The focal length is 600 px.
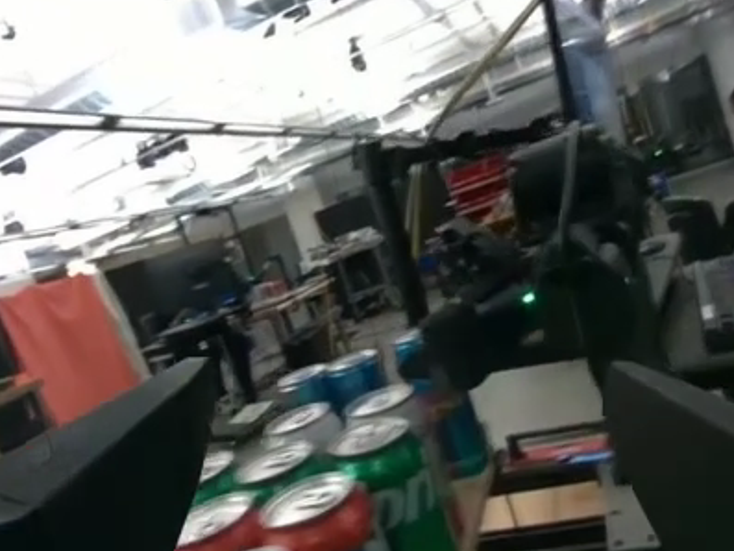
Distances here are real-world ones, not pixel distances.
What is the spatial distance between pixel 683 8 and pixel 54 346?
222.63 inches

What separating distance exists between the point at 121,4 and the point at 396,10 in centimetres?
222.1

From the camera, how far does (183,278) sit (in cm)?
403.7

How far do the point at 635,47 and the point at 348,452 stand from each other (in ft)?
16.584

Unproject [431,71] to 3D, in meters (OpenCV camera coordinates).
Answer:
(0.535, -1.694, 4.982)

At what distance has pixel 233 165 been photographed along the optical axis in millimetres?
5304

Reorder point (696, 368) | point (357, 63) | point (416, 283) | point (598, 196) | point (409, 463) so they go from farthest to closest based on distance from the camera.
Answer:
point (357, 63), point (416, 283), point (696, 368), point (598, 196), point (409, 463)

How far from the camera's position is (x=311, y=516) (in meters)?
0.302

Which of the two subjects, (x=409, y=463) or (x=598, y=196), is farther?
(x=598, y=196)

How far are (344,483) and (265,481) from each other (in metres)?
0.073

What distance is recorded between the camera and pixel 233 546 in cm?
31.3

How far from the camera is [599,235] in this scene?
40.4 cm

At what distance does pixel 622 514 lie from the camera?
2.091ft

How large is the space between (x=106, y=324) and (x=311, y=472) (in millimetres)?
5370

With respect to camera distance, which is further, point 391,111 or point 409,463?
point 391,111

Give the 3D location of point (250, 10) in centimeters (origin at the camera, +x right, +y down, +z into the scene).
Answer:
(-72.3, -164.5, 369.8)

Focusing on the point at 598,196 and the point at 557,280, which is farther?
the point at 598,196

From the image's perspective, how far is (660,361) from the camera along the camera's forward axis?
58.3 cm

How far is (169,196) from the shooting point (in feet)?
17.447

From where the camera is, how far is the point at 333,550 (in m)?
0.296

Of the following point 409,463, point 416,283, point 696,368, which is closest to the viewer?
point 409,463

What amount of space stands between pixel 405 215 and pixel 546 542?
633 millimetres

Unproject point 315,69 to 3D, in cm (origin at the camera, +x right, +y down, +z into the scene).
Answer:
(-44.0, -174.7, 507.3)
